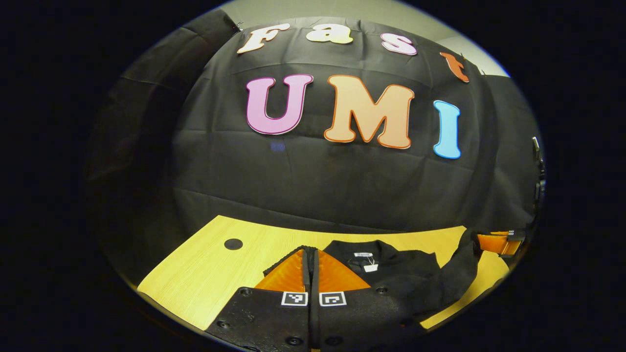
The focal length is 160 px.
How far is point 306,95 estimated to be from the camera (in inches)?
20.24

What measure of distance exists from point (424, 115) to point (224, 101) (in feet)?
2.86

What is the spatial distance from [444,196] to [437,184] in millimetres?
78

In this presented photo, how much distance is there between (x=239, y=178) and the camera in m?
0.62

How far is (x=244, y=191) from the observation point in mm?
629

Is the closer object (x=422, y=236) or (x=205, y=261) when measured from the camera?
(x=205, y=261)

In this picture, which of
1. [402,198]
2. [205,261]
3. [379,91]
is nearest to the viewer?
[205,261]

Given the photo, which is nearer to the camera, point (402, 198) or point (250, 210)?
point (402, 198)

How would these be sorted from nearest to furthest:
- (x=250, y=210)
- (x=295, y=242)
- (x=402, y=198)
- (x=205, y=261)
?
(x=205, y=261) → (x=295, y=242) → (x=402, y=198) → (x=250, y=210)

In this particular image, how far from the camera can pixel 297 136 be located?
55.4cm

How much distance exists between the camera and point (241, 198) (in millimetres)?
638

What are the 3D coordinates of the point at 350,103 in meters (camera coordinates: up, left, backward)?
(0.305, -0.136, -0.491)

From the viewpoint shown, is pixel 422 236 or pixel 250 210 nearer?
pixel 422 236

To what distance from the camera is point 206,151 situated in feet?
1.94

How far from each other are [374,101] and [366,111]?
0.06 metres

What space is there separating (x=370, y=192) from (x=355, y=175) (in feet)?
0.33

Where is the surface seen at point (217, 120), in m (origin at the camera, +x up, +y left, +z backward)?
(0.301, 0.436, -0.571)

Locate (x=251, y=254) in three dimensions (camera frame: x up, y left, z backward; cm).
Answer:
(-21.0, 14.6, -30.8)

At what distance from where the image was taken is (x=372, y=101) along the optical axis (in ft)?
1.56

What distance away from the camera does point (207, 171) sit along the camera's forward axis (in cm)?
60.9

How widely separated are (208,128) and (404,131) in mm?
845

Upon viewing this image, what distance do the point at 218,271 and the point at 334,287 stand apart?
30.5 cm

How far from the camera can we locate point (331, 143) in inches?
21.32
